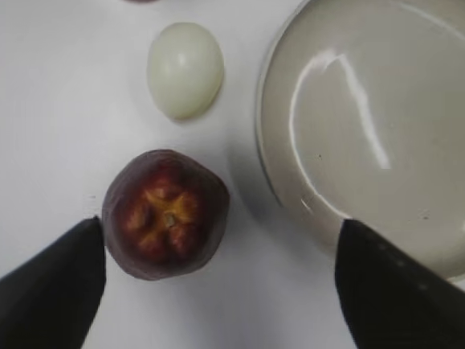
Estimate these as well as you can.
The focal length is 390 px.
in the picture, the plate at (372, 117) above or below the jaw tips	above
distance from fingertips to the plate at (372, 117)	6.5 inches
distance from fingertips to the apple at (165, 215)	1.9 inches
